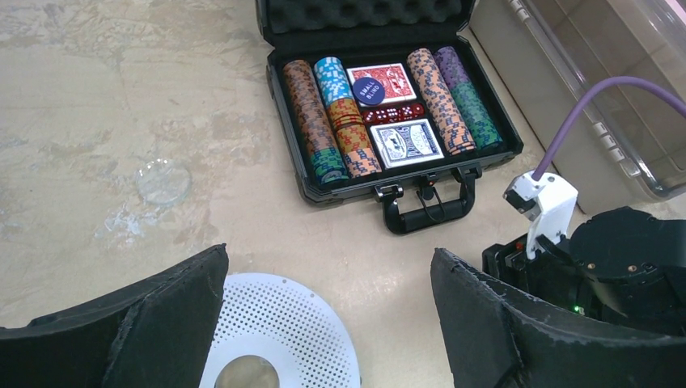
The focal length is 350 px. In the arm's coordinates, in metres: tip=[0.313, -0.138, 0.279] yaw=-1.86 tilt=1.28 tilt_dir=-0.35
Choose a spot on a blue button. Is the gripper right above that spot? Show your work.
Blue button: at (369, 91)
Going straight down, the gripper lands at: (296, 310)
Error right in the image ~ 0.085 m
Error up in the image ~ 0.301 m
Image right, in the arm's axes = (cos(yaw), sin(yaw)) = (cos(-1.86), sin(-1.86)) = (-0.285, -0.958)
Image up, in the arm's axes = (-sin(yaw), cos(yaw)) = (0.958, -0.285)
Move = error right * image right + error up * image up = 0.085 * (-0.285, -0.958) + 0.301 * (0.958, -0.285) = (0.264, -0.167) m
New position = tip + move = (0.313, -0.138) + (0.264, -0.167) = (0.577, -0.305) m
Length of the move = sqrt(0.264**2 + (-0.167)**2) = 0.312 m
Lined up (within 0.02 m)? 0.312 >= 0.02, so no
